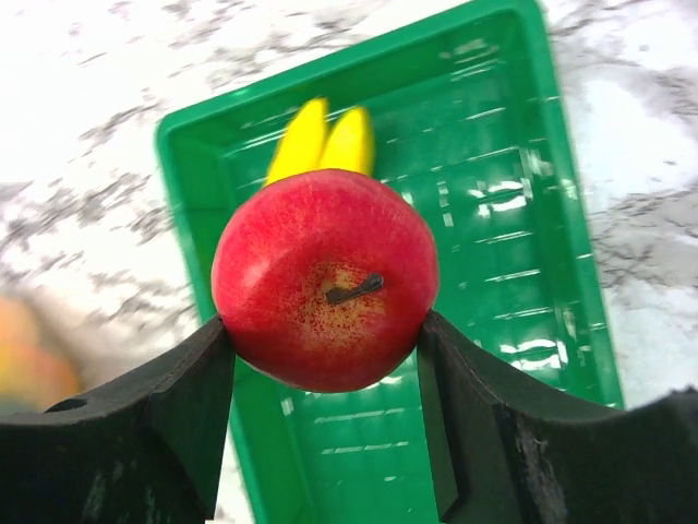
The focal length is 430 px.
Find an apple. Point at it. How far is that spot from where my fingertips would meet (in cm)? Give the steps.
Where the fingertips would meet: at (335, 321), depth ≈ 14.9 cm
Apple: at (325, 270), depth ≈ 12.1 cm
Ahead = object depth - fingertip depth = 12.1 - 14.9 = -2.8 cm
Right of the fingertips ≈ -0.2 cm
Down from the fingertips ≈ -1.8 cm
Total distance = sqrt(ahead^2 + right^2 + down^2) = sqrt((-2.8)^2 + (-0.2)^2 + (-1.8)^2) = 3.3 cm
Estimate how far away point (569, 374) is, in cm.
28.8
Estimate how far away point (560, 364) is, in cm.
29.1
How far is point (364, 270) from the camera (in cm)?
12.3
